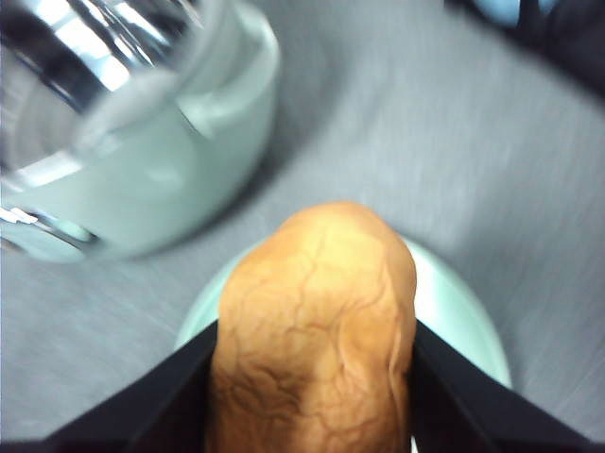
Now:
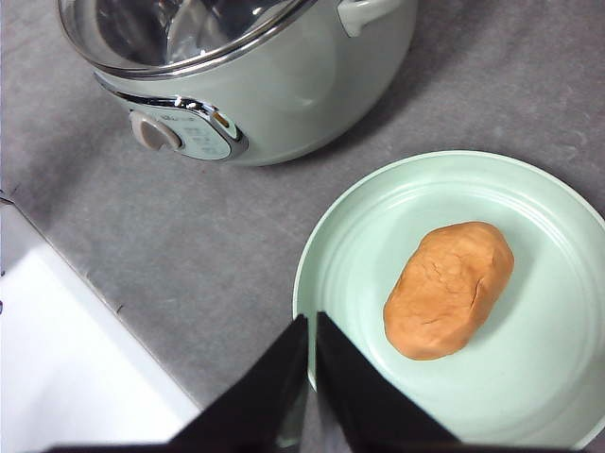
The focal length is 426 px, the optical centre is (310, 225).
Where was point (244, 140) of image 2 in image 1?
[98, 240]
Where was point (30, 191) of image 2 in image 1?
out of view
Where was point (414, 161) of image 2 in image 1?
hidden
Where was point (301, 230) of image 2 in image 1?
[178, 322]
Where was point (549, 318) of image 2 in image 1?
hidden
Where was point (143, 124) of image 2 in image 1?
out of view
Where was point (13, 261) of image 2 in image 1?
out of view
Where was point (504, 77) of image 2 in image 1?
[364, 149]
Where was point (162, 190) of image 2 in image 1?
[12, 289]
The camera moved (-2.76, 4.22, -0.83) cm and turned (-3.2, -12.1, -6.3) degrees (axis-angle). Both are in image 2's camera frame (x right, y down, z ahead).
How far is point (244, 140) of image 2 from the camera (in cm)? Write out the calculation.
In image 1: (98, 240)
Lens distortion: small
Without the rotation = (98, 240) rotated by (3.2, 12.1, 6.3) degrees = (202, 199)
Disparity in y = 199 − 140 = 59 px
Pixels from centre = 199 − 225 = -26 px
Depth = (focal length × move down − pixels from centre × move ahead) / disparity = (426 × 4.22 − (-26) × (-0.83)) / 59 = (1797.72 − 21.58) / 59 = 1776.14 / 59 = 30.1 cm
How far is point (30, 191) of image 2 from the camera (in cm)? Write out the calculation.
In image 1: out of view, so can't triangulate
Depth ≈ 46.6 cm
